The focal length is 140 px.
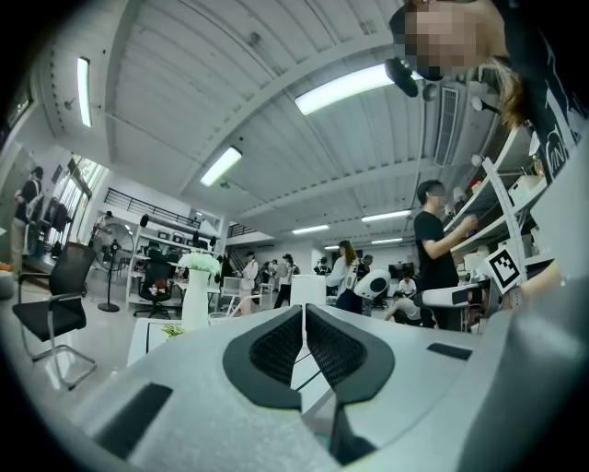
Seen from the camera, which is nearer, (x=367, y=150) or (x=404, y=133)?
(x=404, y=133)

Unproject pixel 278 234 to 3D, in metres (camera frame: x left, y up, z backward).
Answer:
(0.693, 0.034, -4.962)

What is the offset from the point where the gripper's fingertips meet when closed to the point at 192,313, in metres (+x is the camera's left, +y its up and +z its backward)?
(0.359, -0.209, -0.254)

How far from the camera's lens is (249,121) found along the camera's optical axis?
148.2 cm

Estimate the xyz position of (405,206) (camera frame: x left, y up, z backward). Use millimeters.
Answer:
(-2897, 770, -3160)

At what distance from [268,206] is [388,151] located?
9.344 feet

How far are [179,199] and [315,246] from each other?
4.497 metres

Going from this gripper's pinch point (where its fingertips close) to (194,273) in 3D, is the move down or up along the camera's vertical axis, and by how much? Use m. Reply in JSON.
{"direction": "down", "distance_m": 0.078}

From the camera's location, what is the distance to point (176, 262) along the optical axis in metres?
2.432

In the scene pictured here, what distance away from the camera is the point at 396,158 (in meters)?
1.843

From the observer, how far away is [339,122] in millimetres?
1455

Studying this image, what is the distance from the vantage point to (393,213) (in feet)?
9.132

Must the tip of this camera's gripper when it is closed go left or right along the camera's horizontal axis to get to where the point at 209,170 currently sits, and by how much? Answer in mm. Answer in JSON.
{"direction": "left", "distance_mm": 1426}

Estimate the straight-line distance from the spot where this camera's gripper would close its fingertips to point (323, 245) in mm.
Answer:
5232

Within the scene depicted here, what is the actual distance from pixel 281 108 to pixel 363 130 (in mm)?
1105

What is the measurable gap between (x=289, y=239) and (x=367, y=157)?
3821mm

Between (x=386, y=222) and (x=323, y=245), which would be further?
(x=323, y=245)

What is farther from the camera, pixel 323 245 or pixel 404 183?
pixel 323 245

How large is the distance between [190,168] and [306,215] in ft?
10.267

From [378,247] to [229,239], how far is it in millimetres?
6176

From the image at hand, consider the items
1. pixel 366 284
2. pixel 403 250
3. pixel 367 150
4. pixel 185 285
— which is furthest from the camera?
pixel 403 250

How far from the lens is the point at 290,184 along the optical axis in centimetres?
284.0

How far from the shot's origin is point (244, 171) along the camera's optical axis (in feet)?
7.998

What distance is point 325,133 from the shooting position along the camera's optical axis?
1.643 meters

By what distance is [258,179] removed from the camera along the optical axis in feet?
8.776

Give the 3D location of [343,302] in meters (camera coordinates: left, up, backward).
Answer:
(-0.556, -0.814, -1.541)

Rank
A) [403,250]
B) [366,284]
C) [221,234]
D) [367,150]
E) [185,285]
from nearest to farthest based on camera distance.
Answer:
[366,284]
[367,150]
[185,285]
[221,234]
[403,250]
